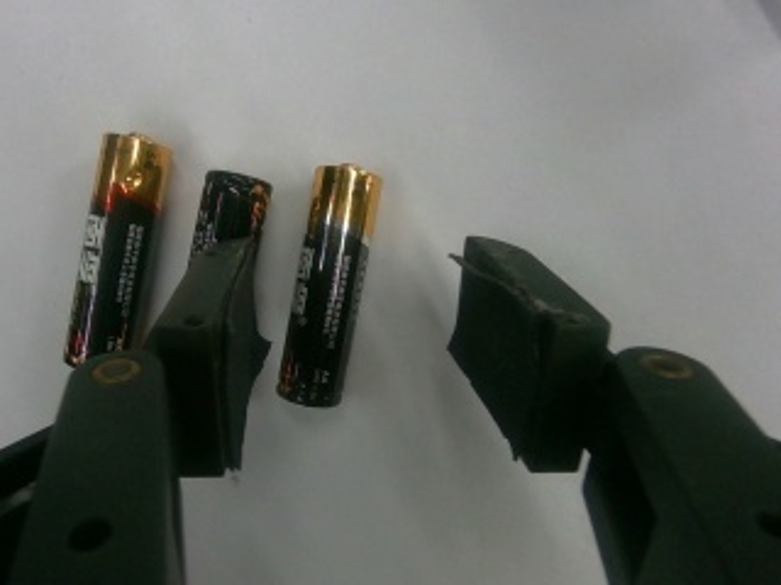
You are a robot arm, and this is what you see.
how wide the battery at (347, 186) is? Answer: Approximately 1.4 centimetres.
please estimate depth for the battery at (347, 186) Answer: It's roughly 10.8 centimetres from the lens.
